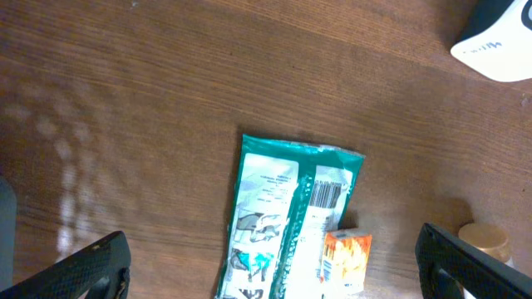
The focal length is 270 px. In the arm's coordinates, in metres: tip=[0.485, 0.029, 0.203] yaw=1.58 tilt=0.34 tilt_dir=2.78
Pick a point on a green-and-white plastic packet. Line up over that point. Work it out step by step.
Green-and-white plastic packet: pixel (296, 181)
Where the gripper would land: (242, 155)
Error right in the picture ≈ 0.059 m
Error up in the picture ≈ -0.029 m
Picture right, in the arm's axes = (cos(yaw), sin(yaw)) = (cos(1.58), sin(1.58)) = (-0.009, 1.000)
Picture up, in the arm's axes = (-sin(yaw), cos(yaw)) = (-1.000, -0.009)
Move = error right * picture right + error up * picture up = 0.059 * (-0.009, 1.000) + (-0.029) * (-1.000, -0.009) = (0.028, 0.059) m
New position = tip + move = (0.485, 0.029) + (0.028, 0.059) = (0.513, 0.088) m
Distance to move = sqrt(0.028^2 + 0.059^2) = 0.065 m
Lined up already (within 0.02 m)? 0.065 >= 0.02, so no
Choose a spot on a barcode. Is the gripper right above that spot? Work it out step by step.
Barcode: pixel (327, 189)
Where the gripper would land: (242, 155)
Error right in the picture ≈ 0.097 m
Error up in the picture ≈ -0.040 m
Picture right, in the arm's axes = (cos(yaw), sin(yaw)) = (cos(1.58), sin(1.58)) = (-0.009, 1.000)
Picture up, in the arm's axes = (-sin(yaw), cos(yaw)) = (-1.000, -0.009)
Move = error right * picture right + error up * picture up = 0.097 * (-0.009, 1.000) + (-0.040) * (-1.000, -0.009) = (0.039, 0.097) m
New position = tip + move = (0.485, 0.029) + (0.039, 0.097) = (0.524, 0.126) m
Distance to move = sqrt(0.039^2 + 0.097^2) = 0.105 m
Lined up (within 0.02 m)? 0.105 >= 0.02, so no
